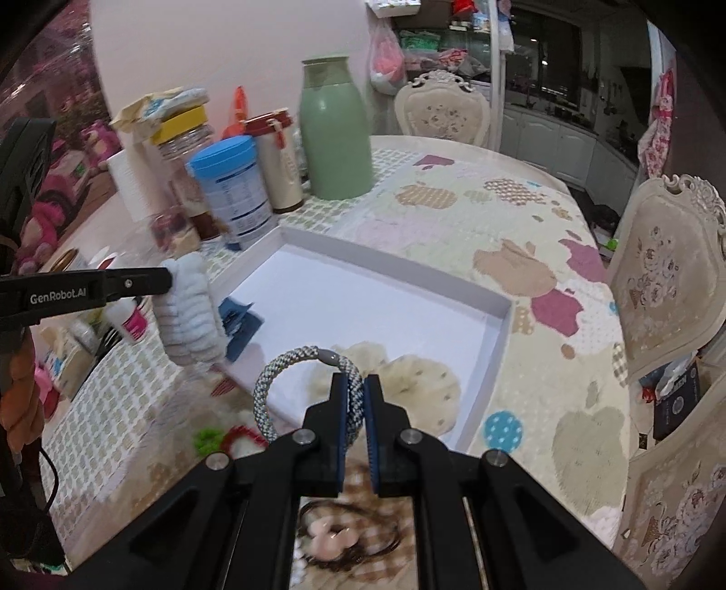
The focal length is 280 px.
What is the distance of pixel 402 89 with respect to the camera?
1023mm

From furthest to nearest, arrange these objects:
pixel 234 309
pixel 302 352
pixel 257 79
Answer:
pixel 257 79
pixel 234 309
pixel 302 352

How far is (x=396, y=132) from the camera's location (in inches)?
50.46

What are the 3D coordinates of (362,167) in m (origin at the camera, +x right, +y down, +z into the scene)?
(0.023, -0.268, 0.471)

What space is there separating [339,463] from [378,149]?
0.798m

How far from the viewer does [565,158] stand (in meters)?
1.973

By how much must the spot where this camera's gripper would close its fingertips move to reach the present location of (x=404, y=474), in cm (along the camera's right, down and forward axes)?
(1.3, 0.7, -6.5)

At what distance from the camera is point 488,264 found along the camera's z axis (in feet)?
1.135

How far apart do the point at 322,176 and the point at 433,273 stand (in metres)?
0.304

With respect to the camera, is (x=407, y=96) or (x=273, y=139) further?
(x=407, y=96)

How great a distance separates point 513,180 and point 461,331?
48.3 centimetres

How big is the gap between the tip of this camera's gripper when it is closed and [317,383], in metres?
0.114

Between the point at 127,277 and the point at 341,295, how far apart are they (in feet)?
0.798

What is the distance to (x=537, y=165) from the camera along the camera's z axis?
2232 millimetres

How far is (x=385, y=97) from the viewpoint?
115.9cm

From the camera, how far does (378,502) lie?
18.4cm

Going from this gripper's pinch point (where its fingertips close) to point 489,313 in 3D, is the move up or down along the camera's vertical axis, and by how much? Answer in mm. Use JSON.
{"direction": "up", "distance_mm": 33}

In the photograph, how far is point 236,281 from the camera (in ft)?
1.195

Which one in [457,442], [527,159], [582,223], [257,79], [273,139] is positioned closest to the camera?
[457,442]

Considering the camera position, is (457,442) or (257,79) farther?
(257,79)

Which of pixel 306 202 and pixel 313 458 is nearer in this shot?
pixel 313 458

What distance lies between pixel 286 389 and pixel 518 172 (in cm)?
73.5

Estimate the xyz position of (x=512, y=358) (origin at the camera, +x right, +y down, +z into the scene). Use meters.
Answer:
(0.169, 0.050, 0.253)

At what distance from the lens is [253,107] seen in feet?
1.911

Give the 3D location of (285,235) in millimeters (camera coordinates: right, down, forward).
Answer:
(-100, -115, 409)

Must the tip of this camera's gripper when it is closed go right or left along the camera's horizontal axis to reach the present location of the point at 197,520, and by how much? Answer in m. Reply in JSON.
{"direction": "left", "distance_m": 0.035}

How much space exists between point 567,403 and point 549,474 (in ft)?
0.256
